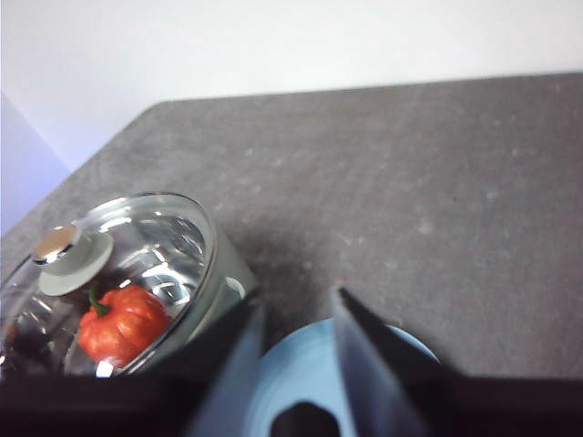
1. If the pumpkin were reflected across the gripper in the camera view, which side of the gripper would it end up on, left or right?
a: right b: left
a: right
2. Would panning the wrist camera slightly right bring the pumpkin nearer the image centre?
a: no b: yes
a: no
